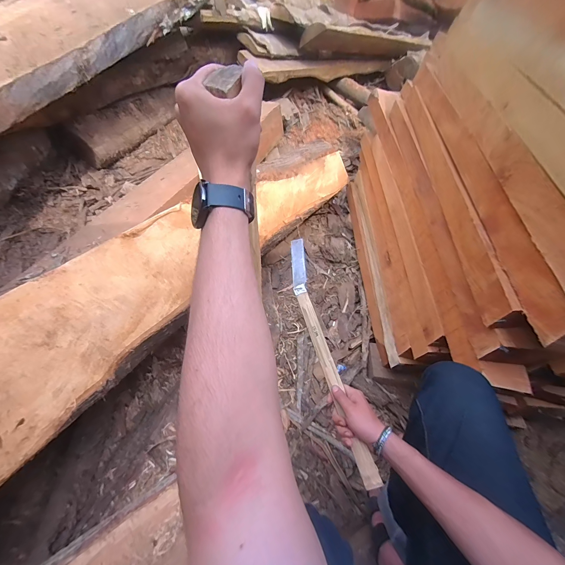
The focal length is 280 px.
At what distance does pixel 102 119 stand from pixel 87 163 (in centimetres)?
20.9

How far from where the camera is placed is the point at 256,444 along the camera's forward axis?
0.631ft

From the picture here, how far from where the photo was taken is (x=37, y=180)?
44.15 inches

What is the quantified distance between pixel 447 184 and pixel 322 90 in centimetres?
177.7

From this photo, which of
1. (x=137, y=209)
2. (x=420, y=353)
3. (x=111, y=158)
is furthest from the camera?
(x=111, y=158)

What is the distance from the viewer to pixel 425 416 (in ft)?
1.600

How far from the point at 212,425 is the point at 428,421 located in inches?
17.57

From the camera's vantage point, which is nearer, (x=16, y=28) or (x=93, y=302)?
(x=93, y=302)

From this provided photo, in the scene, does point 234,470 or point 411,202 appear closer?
point 234,470

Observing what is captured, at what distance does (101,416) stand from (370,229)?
1.111m

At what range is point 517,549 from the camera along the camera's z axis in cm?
33.6

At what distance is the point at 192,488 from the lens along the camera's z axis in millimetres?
176

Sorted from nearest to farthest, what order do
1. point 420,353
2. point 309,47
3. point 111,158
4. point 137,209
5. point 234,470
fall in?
point 234,470
point 420,353
point 137,209
point 111,158
point 309,47

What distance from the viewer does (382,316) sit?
940 mm

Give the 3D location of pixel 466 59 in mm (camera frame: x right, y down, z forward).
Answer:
(539, -654, 809)

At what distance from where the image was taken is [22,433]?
1.681 ft

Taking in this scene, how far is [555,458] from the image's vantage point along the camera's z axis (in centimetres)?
90.3

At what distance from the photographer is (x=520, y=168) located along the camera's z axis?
0.526 meters

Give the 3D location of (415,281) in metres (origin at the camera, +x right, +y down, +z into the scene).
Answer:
(0.381, -0.004, 0.791)

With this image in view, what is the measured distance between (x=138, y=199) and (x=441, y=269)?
106.8cm

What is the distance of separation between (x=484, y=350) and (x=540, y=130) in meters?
0.420

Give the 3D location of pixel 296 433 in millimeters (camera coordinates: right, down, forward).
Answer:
(43, 459, 839)

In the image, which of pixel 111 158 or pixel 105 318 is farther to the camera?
pixel 111 158
